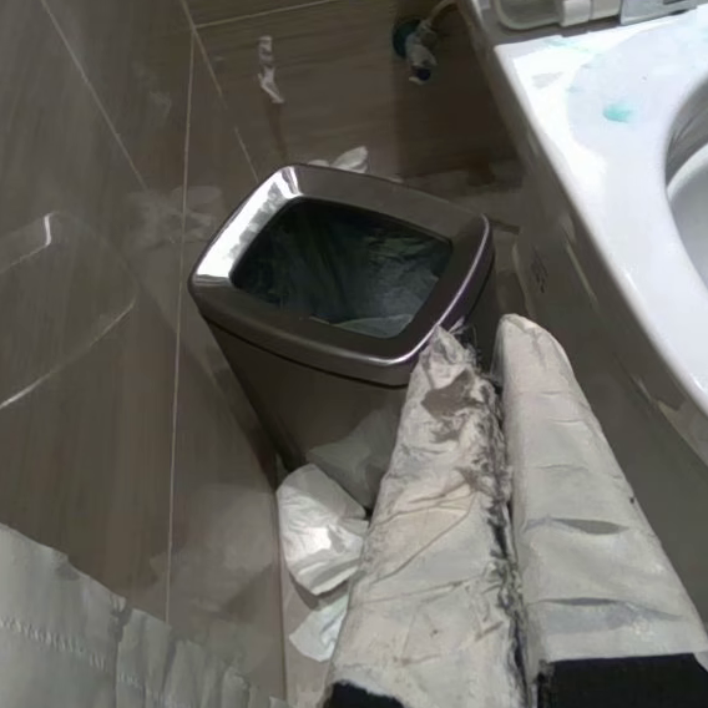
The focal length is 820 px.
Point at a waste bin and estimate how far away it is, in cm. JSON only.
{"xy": [344, 266], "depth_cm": 75.2}
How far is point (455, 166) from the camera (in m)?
1.123
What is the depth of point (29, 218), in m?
0.422
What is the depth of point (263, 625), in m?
0.669
